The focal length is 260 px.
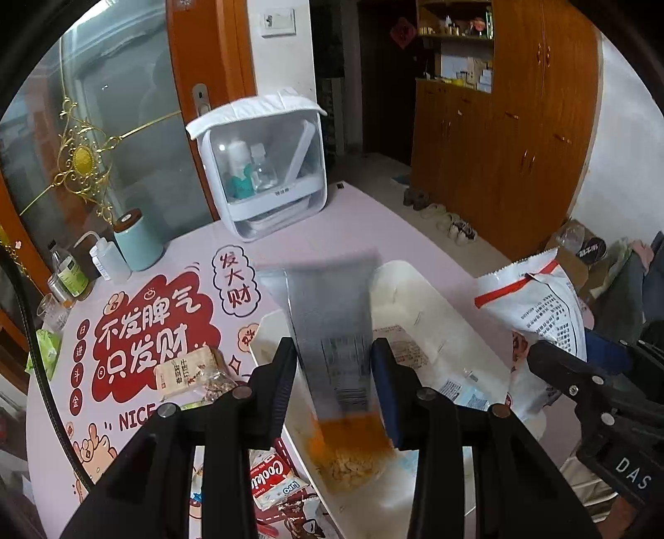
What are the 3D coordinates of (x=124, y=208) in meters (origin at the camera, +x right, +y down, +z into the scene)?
(-0.559, -0.199, 0.506)

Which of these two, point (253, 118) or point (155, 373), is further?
point (253, 118)

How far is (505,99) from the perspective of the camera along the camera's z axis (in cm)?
96.3

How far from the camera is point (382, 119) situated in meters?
2.558

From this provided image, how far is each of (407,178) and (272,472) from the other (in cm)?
262.9

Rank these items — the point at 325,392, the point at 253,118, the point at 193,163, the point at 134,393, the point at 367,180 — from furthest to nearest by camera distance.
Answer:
the point at 367,180, the point at 193,163, the point at 253,118, the point at 134,393, the point at 325,392

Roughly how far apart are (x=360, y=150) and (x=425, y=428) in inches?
137.59

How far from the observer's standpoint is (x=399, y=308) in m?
0.399

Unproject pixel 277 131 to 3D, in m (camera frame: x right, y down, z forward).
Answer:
(-0.107, -0.306, 0.450)

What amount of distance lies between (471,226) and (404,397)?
2005mm

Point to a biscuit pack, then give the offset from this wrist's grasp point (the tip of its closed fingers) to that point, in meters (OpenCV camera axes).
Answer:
(186, 373), offset (-0.218, 0.106, 0.197)

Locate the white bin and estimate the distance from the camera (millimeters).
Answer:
(398,270), 366 millimeters

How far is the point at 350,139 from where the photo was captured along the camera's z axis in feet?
9.521

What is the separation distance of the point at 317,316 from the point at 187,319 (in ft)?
1.321

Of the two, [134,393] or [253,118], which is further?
[253,118]

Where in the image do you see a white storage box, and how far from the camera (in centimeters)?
(265, 166), 48.1 centimeters

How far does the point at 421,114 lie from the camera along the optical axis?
63.93 inches

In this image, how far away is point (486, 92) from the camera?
1.054 metres

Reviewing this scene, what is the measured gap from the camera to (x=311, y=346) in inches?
4.54

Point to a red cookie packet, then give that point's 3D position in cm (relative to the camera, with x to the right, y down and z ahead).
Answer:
(269, 477), at (-7.1, 23.1, 22.9)

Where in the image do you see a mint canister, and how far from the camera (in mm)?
(136, 241), 474 mm

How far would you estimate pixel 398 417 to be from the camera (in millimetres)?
73
